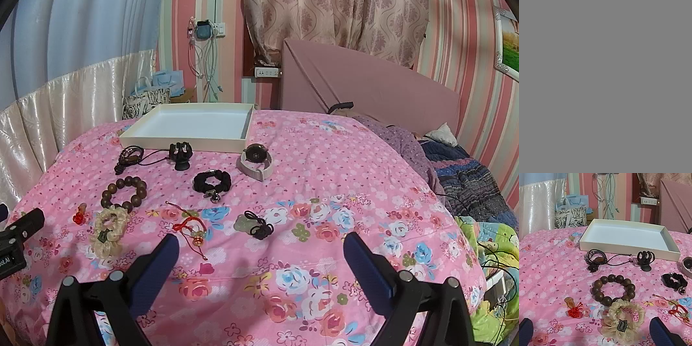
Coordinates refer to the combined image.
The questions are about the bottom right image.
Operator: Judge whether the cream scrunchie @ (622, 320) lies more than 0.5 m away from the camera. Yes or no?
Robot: no
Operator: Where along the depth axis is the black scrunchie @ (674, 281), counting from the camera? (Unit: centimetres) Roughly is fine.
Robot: Somewhere near 32 cm.
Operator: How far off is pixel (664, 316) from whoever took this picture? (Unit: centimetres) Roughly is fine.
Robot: I'd say 25 cm.
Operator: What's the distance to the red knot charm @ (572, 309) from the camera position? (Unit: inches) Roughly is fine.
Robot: It's about 10 in away.
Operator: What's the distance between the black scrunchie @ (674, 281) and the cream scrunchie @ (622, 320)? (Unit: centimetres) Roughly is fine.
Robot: They're about 18 cm apart.
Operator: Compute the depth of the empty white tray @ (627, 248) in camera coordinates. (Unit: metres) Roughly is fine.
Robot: 0.43 m, roughly.
